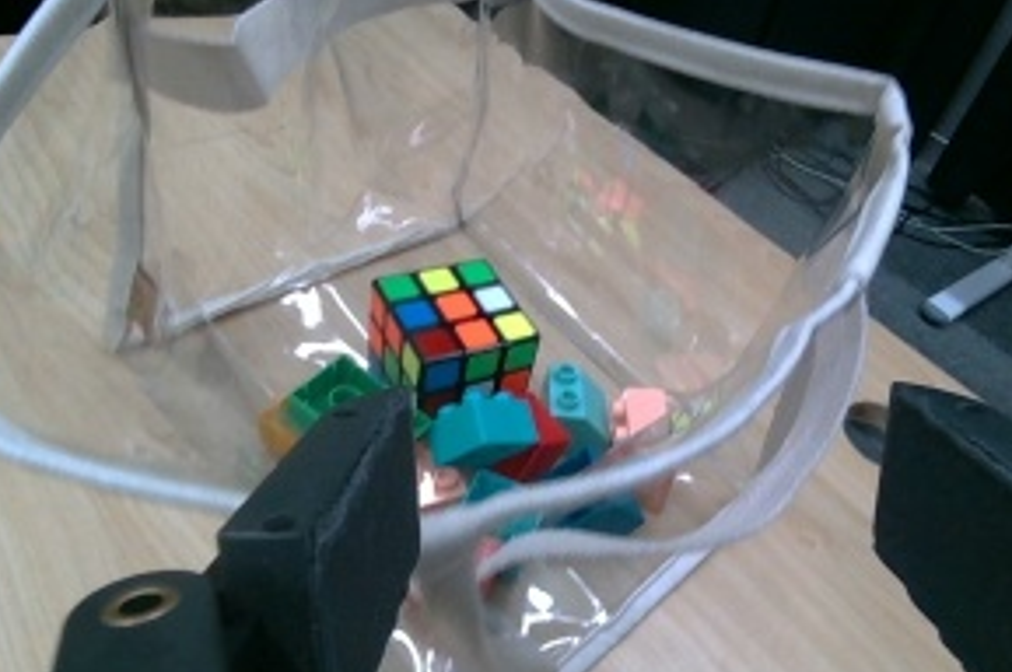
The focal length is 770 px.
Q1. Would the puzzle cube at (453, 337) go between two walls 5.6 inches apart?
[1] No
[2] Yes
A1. 2

